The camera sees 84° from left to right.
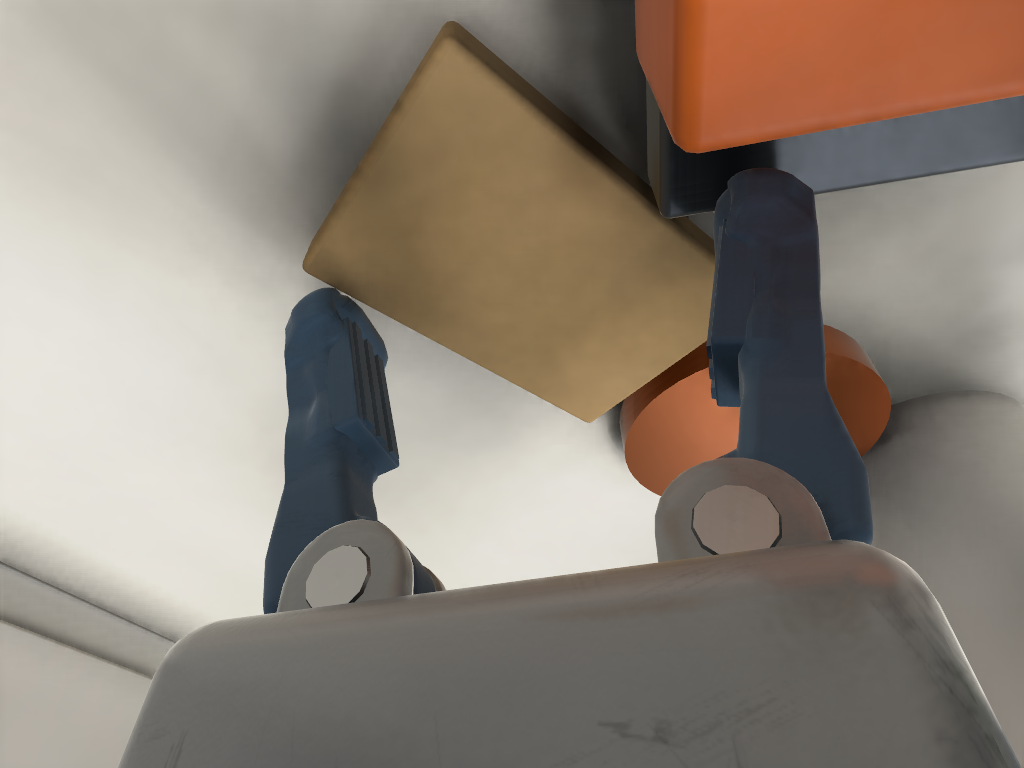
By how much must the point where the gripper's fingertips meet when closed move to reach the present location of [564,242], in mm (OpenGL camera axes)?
(7, 7, -1)

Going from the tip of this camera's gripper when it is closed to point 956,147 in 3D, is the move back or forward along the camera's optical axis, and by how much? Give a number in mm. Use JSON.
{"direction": "back", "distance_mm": 20}

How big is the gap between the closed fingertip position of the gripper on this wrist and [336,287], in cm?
4.6

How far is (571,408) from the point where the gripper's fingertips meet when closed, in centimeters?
5.3

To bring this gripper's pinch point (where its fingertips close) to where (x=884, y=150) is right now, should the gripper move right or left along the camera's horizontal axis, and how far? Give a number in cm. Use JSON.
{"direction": "right", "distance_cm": 6.2}

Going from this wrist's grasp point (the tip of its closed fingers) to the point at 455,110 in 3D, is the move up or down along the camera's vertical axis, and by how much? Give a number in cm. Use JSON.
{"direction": "up", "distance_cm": 2.6}

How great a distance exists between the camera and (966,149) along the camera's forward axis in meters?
0.101

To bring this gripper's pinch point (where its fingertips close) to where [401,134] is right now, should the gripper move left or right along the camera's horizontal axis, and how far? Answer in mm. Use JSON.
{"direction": "left", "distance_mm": 24}

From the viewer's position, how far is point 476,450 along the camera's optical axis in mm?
197

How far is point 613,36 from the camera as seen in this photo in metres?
0.104

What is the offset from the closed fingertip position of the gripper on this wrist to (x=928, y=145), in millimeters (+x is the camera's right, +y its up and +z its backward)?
(69, 19, 20)

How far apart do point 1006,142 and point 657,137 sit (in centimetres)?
6.0

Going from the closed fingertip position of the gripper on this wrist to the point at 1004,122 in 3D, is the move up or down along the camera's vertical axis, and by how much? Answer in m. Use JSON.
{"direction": "up", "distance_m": 0.022}

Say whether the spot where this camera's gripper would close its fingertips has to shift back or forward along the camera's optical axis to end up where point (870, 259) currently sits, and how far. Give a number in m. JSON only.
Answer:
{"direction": "forward", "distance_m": 0.019}

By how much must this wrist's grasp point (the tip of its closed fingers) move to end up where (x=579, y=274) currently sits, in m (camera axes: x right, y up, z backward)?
(0.011, 0.001, -0.007)

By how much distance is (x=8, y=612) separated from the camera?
0.257 meters

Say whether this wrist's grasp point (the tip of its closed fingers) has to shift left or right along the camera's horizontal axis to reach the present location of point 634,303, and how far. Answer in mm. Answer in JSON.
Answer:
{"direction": "right", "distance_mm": 25}

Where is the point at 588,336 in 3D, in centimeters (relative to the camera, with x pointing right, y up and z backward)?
(1.9, 1.2, -14.2)
